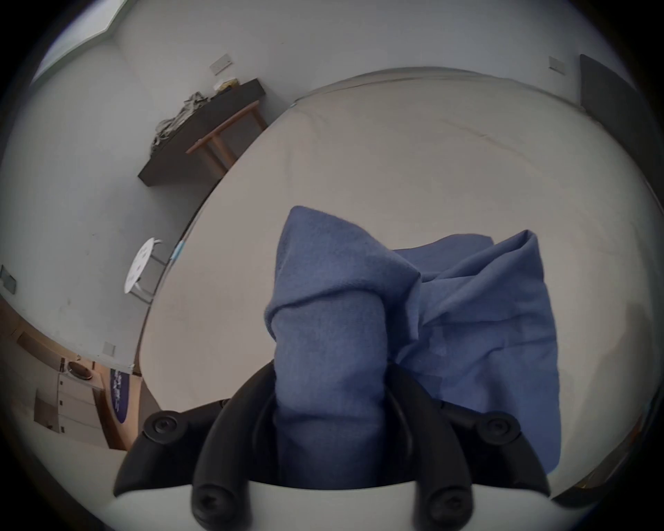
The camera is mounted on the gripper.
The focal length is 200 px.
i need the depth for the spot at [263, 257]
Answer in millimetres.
243 mm

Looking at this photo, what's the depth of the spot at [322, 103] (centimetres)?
58.5 cm

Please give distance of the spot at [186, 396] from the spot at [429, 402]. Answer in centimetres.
28.3 cm

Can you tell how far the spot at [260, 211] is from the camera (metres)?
0.302 m

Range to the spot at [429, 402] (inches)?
2.2 in

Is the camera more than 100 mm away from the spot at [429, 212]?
yes

